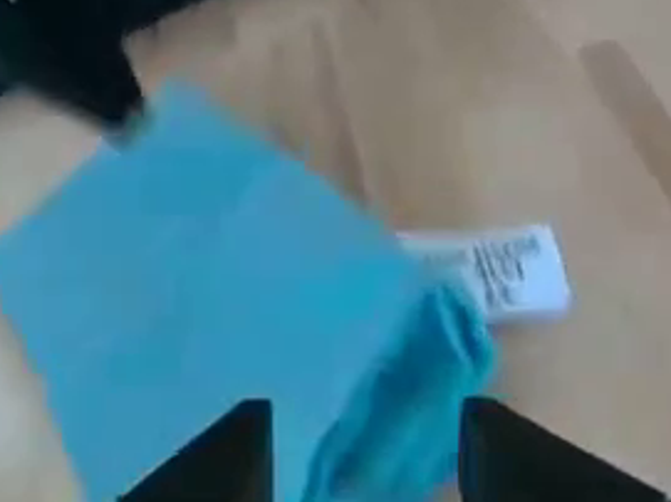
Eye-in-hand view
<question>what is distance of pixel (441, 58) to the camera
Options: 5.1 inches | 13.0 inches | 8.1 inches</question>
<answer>13.0 inches</answer>
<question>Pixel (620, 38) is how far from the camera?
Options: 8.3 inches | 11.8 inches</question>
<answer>11.8 inches</answer>
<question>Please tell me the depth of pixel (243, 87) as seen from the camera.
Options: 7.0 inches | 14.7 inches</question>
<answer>14.7 inches</answer>
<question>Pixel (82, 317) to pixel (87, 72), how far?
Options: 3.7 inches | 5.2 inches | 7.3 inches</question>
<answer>5.2 inches</answer>
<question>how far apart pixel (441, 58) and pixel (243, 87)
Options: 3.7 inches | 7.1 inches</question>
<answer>3.7 inches</answer>
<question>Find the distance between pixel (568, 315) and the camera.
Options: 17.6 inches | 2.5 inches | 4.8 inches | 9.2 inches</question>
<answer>9.2 inches</answer>
